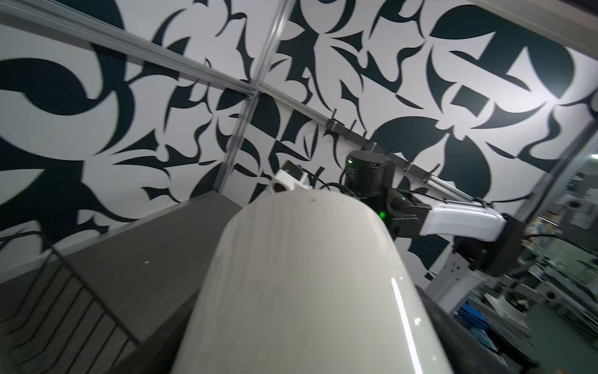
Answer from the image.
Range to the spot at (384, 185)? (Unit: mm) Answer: Relative to the camera, the spot at (384, 185) sits at a depth of 313 millimetres.
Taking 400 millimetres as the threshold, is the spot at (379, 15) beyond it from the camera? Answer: yes
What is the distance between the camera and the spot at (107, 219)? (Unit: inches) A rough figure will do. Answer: The spot at (107, 219) appears at a camera distance of 21 inches.
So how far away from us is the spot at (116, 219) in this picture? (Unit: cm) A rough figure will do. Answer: Relative to the camera, the spot at (116, 219) sits at a depth of 55 centimetres.
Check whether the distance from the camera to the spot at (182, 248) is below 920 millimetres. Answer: yes
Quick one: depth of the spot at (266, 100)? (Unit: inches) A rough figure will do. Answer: Relative to the camera, the spot at (266, 100) sits at a depth of 33 inches.
